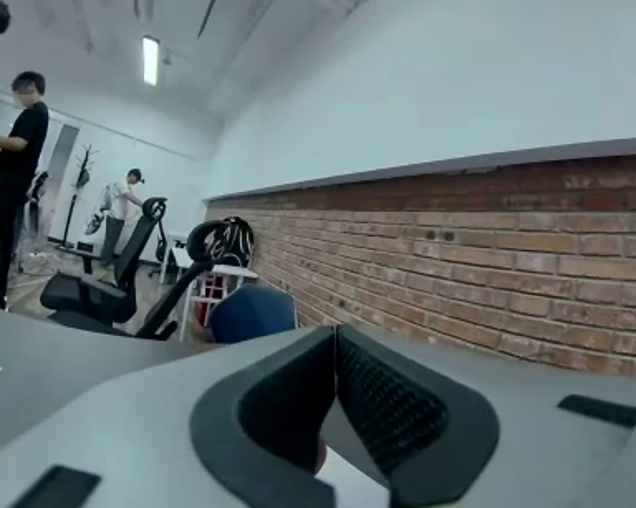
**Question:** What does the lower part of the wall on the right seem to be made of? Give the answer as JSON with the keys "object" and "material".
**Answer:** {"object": "lower part of the wall on the right", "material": "brick"}

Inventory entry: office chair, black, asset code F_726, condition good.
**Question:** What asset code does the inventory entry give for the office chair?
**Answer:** F_726

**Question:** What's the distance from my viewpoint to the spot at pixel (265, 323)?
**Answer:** around 4.2 feet

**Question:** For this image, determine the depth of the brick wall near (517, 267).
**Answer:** around 2.0 feet

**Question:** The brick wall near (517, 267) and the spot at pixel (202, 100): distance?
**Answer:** around 17.0 feet

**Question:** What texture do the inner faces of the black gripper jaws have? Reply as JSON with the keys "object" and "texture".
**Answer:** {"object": "inner faces of the black gripper jaws", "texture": "small raised bumps in a grid-like pattern"}

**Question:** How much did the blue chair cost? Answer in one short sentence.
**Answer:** I can't tell the blue chair's price from the photo.

